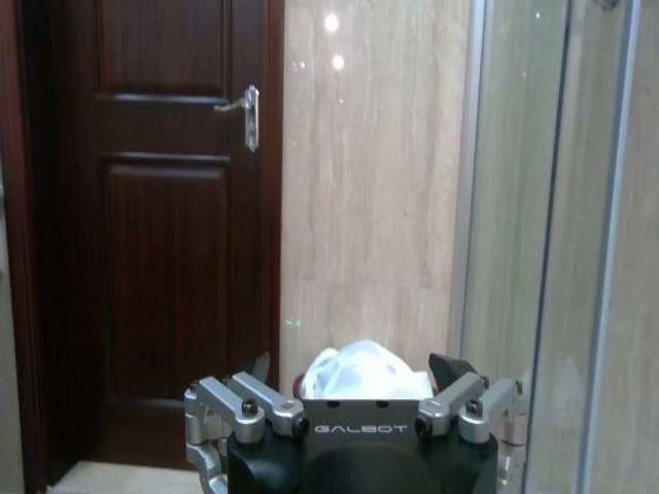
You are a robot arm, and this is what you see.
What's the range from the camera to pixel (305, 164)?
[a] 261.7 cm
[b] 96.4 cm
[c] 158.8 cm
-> [b] 96.4 cm
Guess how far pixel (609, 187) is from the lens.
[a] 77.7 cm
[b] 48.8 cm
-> [b] 48.8 cm
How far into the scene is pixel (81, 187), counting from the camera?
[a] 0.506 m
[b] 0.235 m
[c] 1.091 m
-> [c] 1.091 m
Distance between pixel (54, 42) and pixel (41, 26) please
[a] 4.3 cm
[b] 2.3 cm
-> [a] 4.3 cm
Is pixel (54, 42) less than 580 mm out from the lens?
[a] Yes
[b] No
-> [b] No
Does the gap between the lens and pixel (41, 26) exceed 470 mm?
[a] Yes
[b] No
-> [a] Yes
